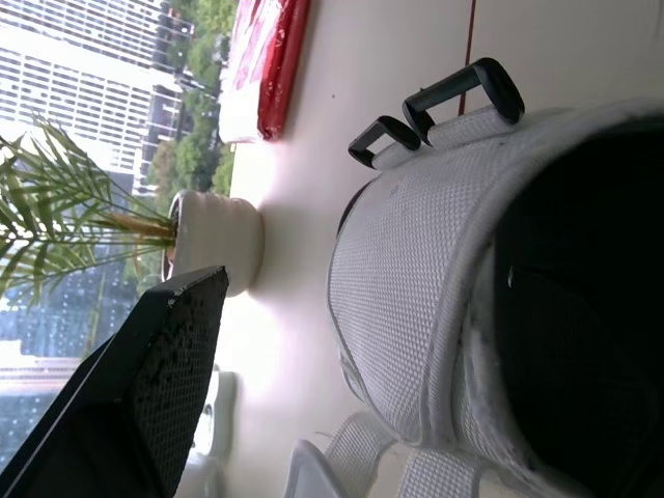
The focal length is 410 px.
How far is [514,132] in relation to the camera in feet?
0.270

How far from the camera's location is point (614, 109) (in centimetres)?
7.4

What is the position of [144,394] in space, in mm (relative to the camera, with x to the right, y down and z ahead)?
(-28, 22, 61)

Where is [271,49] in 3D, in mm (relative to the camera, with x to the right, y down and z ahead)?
(-59, -190, 387)

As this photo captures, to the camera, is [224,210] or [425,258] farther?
[224,210]

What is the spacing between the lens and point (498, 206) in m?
0.071

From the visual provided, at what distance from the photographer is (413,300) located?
8.0 cm

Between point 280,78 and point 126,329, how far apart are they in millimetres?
372

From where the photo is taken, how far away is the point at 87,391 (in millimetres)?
56

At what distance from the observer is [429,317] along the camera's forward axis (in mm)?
74

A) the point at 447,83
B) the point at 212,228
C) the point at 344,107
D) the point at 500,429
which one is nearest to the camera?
the point at 500,429

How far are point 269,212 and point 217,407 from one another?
0.685 feet

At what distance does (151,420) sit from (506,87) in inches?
3.45

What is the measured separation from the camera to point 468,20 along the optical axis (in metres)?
0.179

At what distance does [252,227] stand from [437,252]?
0.346m

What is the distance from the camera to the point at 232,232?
0.395 m

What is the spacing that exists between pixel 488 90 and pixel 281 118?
13.39 inches

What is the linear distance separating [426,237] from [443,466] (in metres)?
0.045

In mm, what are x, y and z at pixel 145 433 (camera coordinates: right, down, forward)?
(-28, 28, 61)

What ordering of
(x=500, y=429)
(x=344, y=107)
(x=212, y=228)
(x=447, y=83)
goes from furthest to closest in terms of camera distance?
(x=212, y=228)
(x=344, y=107)
(x=447, y=83)
(x=500, y=429)

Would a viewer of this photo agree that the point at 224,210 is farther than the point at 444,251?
Yes

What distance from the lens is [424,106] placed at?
10.7 cm
